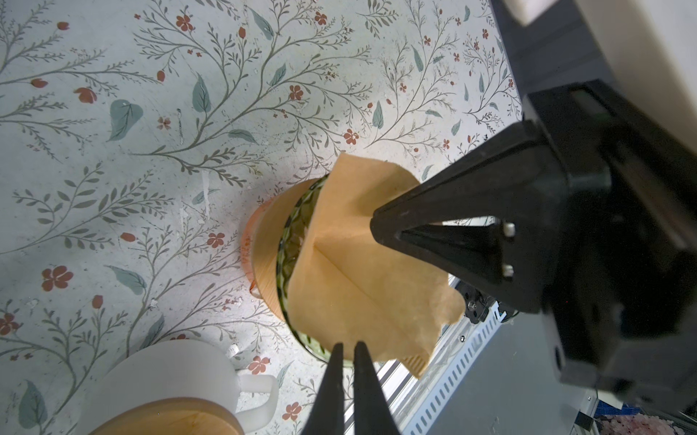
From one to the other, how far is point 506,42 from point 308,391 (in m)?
0.67

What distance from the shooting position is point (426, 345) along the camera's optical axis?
0.13 m

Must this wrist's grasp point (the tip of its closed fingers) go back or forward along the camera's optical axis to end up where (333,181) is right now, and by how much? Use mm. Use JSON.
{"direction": "forward", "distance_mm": 20}

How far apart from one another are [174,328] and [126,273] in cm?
5.7

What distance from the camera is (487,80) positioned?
42.0 cm

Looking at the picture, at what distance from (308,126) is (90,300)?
9.14 inches

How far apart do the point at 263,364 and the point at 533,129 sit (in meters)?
0.28

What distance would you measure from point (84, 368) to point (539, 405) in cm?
69.7

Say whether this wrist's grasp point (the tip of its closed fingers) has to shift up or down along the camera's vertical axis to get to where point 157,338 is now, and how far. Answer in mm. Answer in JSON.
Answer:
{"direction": "down", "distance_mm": 45}

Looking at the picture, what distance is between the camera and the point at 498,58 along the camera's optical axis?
436 millimetres

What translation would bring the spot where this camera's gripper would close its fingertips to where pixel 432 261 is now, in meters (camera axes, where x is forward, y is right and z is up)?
(0.031, 0.044, 0.030)

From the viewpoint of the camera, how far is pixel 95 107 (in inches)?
7.44

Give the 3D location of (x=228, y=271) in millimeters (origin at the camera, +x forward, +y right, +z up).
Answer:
(232, -113, -48)

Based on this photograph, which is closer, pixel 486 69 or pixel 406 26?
pixel 406 26

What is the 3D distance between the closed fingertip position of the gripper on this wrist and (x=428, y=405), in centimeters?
34.1

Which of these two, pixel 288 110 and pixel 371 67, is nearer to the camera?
pixel 288 110

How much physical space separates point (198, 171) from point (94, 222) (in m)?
0.08

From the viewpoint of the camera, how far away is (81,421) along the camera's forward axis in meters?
0.18

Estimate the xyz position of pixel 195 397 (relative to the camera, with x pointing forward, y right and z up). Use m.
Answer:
(0.146, -0.092, -0.100)

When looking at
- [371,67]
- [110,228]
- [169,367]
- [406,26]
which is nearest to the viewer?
[169,367]

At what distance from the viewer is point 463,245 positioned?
0.403ft

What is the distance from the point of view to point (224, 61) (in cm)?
23.1

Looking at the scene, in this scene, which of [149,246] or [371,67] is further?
[371,67]

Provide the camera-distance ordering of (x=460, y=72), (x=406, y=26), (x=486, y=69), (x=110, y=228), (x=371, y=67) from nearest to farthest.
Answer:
(x=110, y=228) < (x=371, y=67) < (x=406, y=26) < (x=460, y=72) < (x=486, y=69)

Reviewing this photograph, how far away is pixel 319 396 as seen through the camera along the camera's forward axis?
68 millimetres

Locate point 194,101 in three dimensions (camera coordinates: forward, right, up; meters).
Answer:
(0.220, -0.139, 0.098)

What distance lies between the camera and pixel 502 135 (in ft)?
0.33
